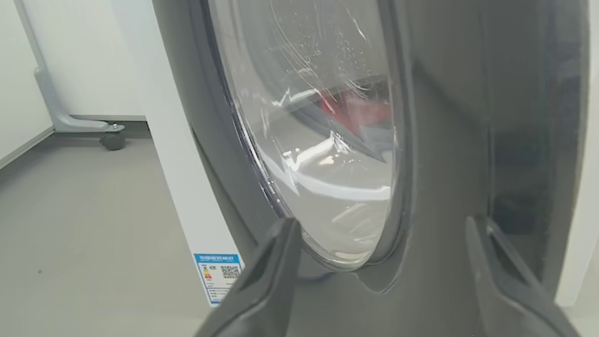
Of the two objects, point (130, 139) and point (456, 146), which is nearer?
point (456, 146)

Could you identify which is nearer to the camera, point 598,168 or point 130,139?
point 598,168

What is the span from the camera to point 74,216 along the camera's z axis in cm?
105.0

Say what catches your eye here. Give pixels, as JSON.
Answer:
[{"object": "door", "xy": [479, 67]}]

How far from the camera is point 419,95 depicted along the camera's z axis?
12.0 cm

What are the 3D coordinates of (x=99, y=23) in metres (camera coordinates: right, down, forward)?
(-0.487, -0.360, 1.166)

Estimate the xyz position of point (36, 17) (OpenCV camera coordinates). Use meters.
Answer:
(-0.649, -0.377, 1.191)

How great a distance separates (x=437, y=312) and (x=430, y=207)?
0.045 metres

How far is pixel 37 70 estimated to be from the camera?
1.251 m

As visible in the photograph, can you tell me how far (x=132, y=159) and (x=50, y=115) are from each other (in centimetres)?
26.6

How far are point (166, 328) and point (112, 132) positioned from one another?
2.589 ft

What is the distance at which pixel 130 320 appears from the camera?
74.6 centimetres

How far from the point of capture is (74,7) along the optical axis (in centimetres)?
115.5

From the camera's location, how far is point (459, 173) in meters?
0.116

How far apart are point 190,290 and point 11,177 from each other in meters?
0.751

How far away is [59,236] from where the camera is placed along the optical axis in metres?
0.988

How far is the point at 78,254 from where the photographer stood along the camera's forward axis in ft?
3.032

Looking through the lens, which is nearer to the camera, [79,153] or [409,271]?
[409,271]
